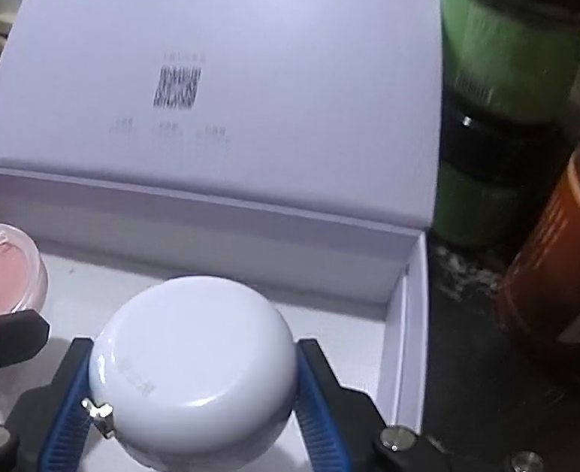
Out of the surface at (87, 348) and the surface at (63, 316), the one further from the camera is the surface at (63, 316).
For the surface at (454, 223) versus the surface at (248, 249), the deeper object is the surface at (454, 223).
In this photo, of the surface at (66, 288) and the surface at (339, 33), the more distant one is the surface at (66, 288).
